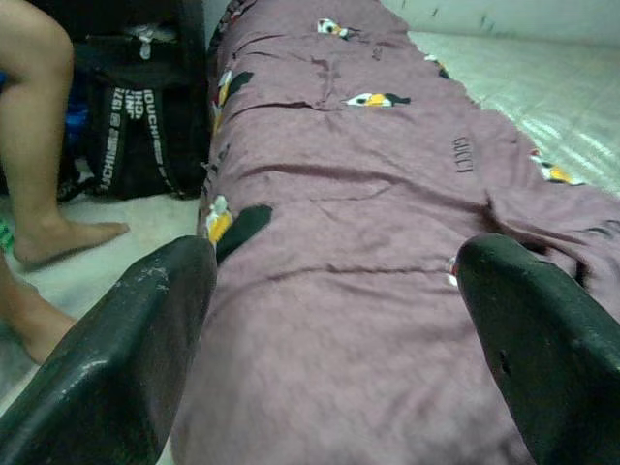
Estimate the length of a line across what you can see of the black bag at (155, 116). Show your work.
True size: about 29.3 cm
Edges: (89, 118), (206, 115)
Apparent size = sqrt((206 - 89)^2 + (118 - 115)^2) = 117 px
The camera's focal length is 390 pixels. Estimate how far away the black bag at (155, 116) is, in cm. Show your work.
Distance = focal length * true size / apparent size = 390 * 29.3 / 117 = 97.7 cm
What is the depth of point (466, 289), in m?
0.099
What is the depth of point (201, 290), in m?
0.092
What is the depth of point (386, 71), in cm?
89.0
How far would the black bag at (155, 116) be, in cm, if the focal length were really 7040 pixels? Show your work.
Distance = focal length * true size / apparent size = 7040 * 29.3 / 117 = 1763.0 cm
